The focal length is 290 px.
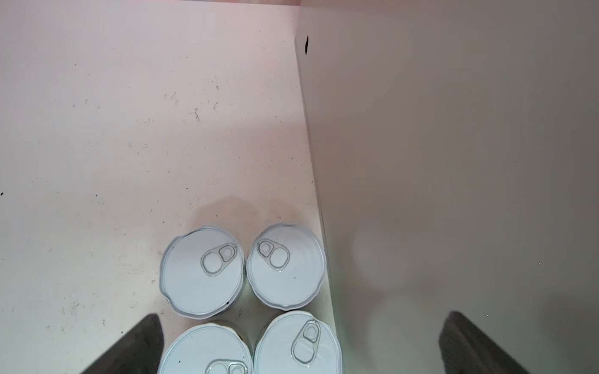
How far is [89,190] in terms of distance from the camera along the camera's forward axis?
0.33 meters

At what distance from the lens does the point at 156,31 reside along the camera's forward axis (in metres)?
0.42

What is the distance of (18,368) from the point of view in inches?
10.59

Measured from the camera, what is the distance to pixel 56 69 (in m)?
0.37

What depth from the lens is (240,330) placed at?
11.41 inches

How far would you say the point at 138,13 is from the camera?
1.396 ft

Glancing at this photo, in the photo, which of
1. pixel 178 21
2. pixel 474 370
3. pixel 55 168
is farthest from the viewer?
pixel 178 21

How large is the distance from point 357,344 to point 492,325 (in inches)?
6.43

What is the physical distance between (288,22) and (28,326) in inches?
19.11

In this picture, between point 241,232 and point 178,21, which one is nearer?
point 241,232

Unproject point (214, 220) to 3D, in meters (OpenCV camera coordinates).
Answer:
(-0.098, 0.035, 0.338)

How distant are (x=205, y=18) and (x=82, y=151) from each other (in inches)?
10.12

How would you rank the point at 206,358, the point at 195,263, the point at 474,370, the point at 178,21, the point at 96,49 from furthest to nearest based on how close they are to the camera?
the point at 178,21 → the point at 96,49 → the point at 195,263 → the point at 206,358 → the point at 474,370

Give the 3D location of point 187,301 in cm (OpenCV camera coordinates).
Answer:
(-9.6, 9.1, 25.2)

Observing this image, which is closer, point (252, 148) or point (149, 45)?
point (252, 148)

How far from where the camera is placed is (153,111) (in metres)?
0.37

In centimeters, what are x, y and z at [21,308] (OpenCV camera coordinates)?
(-26.7, 10.8, 28.4)

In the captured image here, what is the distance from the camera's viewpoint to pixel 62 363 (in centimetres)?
27.5

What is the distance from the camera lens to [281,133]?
1.279 feet

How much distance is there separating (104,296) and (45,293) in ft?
0.18

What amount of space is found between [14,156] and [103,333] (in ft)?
0.72

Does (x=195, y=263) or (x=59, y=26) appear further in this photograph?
(x=59, y=26)

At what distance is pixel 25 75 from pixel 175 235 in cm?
28.7
